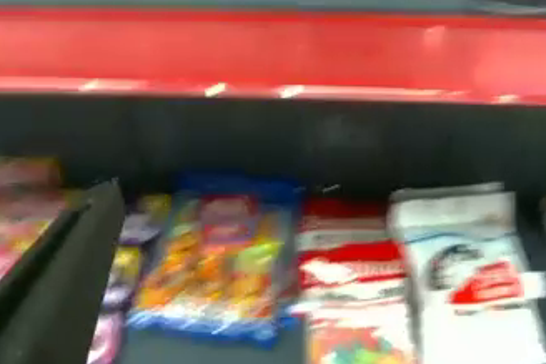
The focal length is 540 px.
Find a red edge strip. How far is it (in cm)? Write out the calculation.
Location: (77, 50)
Endpoints: (343, 99), (345, 14)
Size in the image = √((345 − 343)² + (99 − 14)²) = 85 px
Physical size ≈ 3.9 cm
Distance from the camera = focal length × physical size ÷ size in the image = 540 × 3.9 ÷ 85 = 24.8 cm
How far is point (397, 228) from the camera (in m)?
0.63
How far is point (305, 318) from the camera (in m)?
0.60
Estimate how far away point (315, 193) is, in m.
0.73
